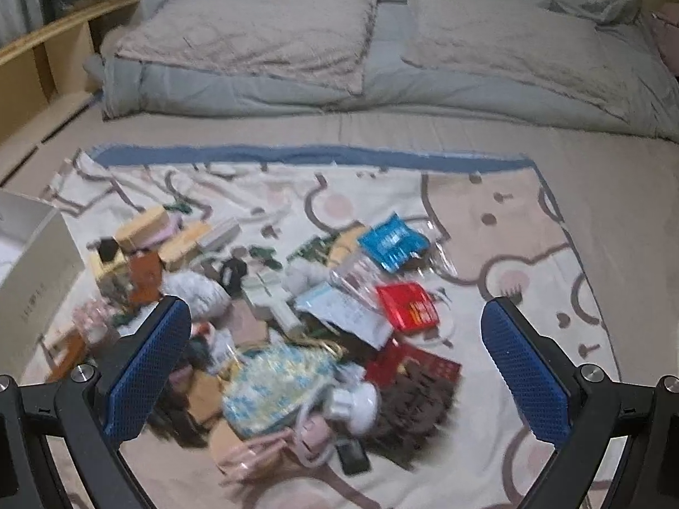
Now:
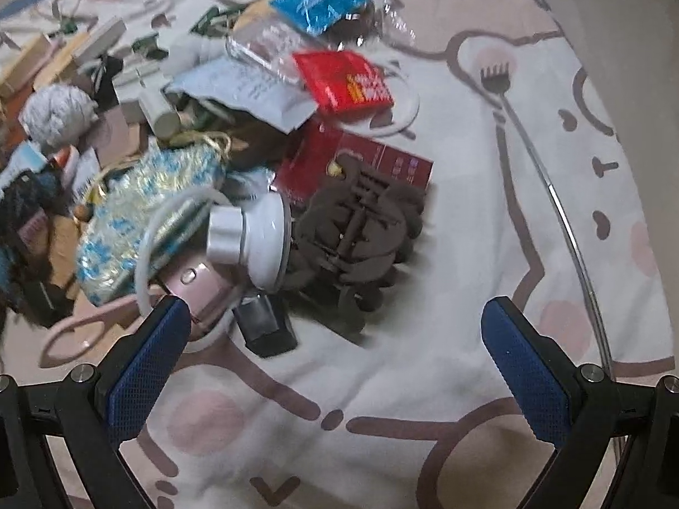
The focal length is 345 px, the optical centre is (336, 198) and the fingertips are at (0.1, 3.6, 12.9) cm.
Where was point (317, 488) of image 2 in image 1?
out of view
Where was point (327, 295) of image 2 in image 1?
[393, 441]
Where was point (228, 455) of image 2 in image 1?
out of view
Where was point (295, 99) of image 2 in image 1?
[379, 323]
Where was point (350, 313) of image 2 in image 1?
[408, 450]
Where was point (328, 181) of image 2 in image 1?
[399, 377]
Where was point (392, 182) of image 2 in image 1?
[437, 379]
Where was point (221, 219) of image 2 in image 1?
[339, 396]
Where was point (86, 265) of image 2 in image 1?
[235, 410]
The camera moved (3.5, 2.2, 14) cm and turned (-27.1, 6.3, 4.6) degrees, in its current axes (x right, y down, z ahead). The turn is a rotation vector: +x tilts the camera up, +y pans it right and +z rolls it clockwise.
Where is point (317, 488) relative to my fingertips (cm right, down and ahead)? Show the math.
In image 1: out of view, so can't triangulate
Estimated depth ≈ 14.8 cm
Right of the camera ≈ -1.1 cm
Down from the camera ≈ 17.0 cm
From the fingertips = (right, down, depth) - fingertips = (-1.1, 17.0, 14.8) - (0.1, 3.6, 12.9) = (-1.2, 13.4, 1.9) cm
Is that point where the fingertips would close? no
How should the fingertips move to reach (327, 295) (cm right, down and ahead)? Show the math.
In image 1: (393, 441)
Lens distortion: too large to triangulate
Estimated depth ≈ 16.7 cm
Right of the camera = (x - centre x) * depth / focal length = (327 - 336) * 16.7 / 345 = -0.4 cm
Down from the camera = (y - centre y) * depth / focal length = (295 - 198) * 16.7 / 345 = 4.7 cm
From the fingertips = (right, down, depth) - fingertips = (-0.4, 4.7, 16.7) - (0.1, 3.6, 12.9) = (-0.5, 1.1, 3.8) cm
Is that point where the fingertips would close? no
